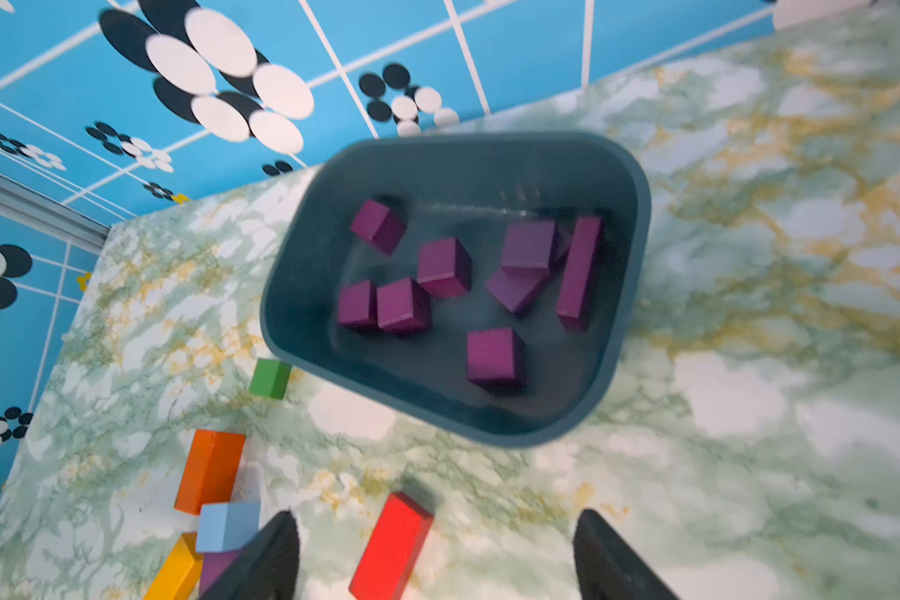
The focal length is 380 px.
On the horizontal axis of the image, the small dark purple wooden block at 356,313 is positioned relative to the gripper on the left.
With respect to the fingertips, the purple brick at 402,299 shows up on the left side of the frame.
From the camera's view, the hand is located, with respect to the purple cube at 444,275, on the left.
